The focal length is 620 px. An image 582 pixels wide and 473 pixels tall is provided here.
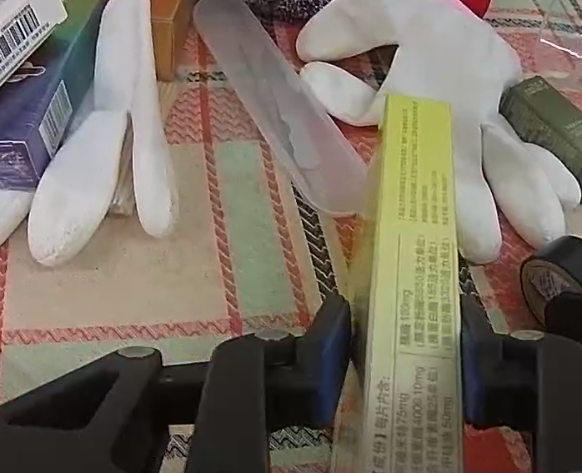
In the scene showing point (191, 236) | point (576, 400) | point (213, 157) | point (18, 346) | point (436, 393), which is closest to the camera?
point (576, 400)

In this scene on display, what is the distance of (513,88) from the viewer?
0.262m

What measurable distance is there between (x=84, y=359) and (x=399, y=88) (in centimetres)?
16.1

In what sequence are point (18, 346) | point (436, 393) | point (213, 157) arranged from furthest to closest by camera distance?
point (213, 157) → point (18, 346) → point (436, 393)

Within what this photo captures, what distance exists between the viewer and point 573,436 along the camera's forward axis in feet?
0.224

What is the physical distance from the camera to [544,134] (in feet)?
0.834

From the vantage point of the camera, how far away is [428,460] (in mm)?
105

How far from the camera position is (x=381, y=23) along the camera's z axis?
255mm

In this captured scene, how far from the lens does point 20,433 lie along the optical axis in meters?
0.072

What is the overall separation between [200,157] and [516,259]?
0.428 feet

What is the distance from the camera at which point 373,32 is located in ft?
0.845

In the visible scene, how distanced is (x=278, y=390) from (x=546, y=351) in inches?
1.70

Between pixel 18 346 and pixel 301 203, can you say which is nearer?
pixel 18 346

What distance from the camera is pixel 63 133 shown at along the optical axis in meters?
0.224

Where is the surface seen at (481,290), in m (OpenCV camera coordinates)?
(0.069, 0.021, 0.219)

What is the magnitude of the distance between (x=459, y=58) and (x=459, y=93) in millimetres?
18

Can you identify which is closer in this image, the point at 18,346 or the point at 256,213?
the point at 18,346

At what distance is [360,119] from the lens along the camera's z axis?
254 mm

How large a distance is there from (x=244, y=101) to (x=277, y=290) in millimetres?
89

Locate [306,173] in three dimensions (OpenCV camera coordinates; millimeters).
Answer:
(6, -24, 239)

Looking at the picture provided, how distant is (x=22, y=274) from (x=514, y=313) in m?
0.176

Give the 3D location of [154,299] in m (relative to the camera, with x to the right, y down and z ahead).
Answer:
(-0.046, 0.022, 0.206)
